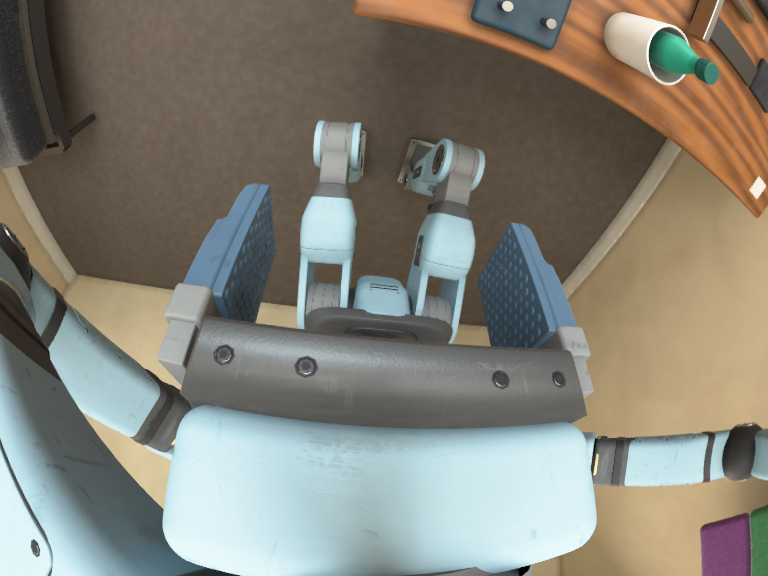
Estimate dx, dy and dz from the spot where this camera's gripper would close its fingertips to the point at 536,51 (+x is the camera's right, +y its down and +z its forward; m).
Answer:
(0.237, -0.348, 0.231)

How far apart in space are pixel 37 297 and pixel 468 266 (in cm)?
84.3

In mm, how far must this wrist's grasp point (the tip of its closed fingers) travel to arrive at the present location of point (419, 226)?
1537

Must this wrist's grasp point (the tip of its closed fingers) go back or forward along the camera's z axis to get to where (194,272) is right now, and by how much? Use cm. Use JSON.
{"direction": "back", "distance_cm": 5.2}

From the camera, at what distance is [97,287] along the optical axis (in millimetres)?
1904

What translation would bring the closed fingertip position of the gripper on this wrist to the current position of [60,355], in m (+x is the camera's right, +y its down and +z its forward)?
(-0.309, 0.085, 0.056)

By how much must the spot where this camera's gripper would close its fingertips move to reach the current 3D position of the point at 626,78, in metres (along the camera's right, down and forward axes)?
(0.426, -0.348, 0.229)

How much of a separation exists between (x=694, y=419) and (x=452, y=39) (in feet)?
6.050

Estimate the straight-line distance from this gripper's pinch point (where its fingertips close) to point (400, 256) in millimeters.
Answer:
1684

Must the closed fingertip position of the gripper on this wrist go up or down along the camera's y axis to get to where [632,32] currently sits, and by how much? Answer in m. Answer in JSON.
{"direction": "up", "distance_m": 0.339}

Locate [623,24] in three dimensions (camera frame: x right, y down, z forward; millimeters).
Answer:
(354, -389, 256)

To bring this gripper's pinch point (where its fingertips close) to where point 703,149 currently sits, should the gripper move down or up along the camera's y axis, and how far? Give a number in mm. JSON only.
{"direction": "up", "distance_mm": 298}

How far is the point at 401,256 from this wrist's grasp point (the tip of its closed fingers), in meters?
1.684

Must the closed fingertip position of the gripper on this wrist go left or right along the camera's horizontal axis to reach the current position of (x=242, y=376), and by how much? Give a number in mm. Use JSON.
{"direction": "left", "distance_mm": 30}

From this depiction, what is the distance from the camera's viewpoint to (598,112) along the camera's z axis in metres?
1.039

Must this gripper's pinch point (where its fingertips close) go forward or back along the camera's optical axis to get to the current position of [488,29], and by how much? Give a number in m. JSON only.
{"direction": "forward", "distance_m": 0.215}

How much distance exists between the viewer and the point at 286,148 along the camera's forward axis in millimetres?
1266

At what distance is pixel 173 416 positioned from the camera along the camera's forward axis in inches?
12.44

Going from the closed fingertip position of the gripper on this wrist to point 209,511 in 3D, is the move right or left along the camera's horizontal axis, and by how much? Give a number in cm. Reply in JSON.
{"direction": "left", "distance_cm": 3.2}

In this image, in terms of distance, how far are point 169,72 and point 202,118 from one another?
10.87 inches
